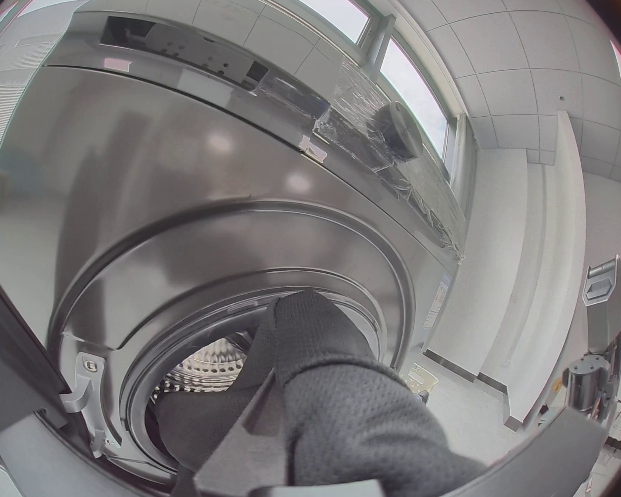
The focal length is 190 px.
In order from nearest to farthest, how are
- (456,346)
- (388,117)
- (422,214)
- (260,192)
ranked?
1. (260,192)
2. (388,117)
3. (422,214)
4. (456,346)

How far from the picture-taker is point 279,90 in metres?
0.102

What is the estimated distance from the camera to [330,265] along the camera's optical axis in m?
0.167

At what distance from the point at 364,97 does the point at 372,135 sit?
4.0cm

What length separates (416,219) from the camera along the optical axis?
20.5 cm

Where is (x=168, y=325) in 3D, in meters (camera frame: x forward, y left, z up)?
(0.100, 0.093, -0.050)

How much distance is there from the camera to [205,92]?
83 mm

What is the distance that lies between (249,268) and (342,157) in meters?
0.106

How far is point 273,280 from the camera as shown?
5.49 inches

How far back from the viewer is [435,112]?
1601 mm

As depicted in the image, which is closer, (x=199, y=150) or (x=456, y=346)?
(x=199, y=150)

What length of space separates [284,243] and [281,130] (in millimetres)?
77

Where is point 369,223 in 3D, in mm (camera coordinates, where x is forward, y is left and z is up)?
(170, -53, 23)

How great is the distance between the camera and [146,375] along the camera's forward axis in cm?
9.0

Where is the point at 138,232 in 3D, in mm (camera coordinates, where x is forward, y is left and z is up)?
(82, 94, 10)

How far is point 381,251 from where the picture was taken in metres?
0.194

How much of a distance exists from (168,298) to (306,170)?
12.4cm

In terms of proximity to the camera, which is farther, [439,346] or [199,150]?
[439,346]

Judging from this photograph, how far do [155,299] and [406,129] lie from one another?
25.0cm

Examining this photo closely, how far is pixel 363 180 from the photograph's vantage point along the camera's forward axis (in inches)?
6.05

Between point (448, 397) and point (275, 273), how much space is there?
1.857m

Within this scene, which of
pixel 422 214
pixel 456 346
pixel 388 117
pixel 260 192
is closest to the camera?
pixel 260 192

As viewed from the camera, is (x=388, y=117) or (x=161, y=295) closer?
(x=161, y=295)
